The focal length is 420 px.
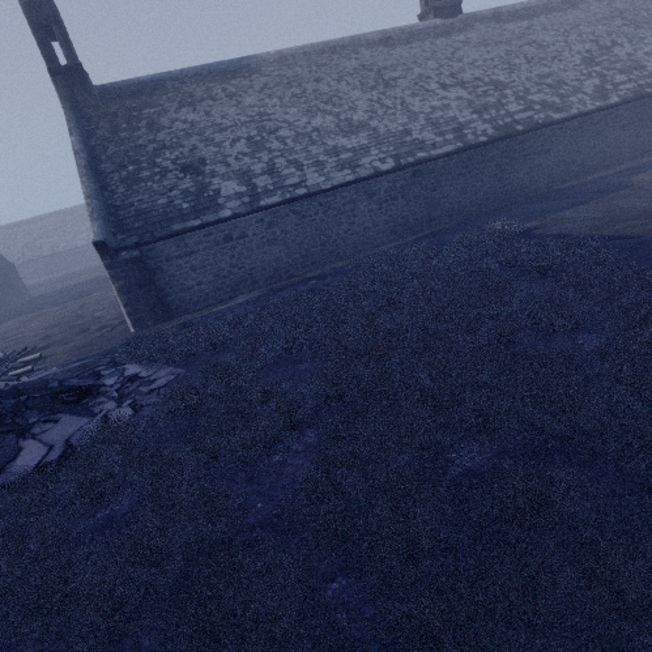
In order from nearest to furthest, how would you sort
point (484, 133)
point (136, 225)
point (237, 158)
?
point (136, 225) < point (237, 158) < point (484, 133)

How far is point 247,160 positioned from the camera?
17.1 meters

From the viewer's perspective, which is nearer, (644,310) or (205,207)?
(644,310)

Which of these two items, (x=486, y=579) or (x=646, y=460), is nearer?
(x=486, y=579)

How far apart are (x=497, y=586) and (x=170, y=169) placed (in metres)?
17.3

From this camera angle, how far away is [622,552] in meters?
2.74

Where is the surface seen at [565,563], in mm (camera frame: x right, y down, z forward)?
(1698, 1696, 2853)

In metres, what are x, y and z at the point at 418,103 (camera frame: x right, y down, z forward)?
(4.14, -9.86, 19.77)

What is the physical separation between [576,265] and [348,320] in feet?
15.6

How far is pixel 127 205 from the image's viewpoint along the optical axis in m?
15.5

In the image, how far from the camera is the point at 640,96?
69.9ft

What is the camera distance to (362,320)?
895 centimetres

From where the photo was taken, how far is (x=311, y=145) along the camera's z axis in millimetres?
17841

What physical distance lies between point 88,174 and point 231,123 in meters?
6.07

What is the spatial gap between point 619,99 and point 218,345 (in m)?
22.5

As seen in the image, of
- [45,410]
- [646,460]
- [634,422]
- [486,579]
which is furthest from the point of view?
[45,410]

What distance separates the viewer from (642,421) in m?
4.01

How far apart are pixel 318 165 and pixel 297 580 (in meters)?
16.2

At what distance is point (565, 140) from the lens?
20525 millimetres

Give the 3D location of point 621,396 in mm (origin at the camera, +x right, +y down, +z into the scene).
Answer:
(3291, 803, 4650)

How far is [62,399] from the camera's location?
8773 millimetres

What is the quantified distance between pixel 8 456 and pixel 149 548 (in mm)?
4611

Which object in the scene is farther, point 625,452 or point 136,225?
point 136,225
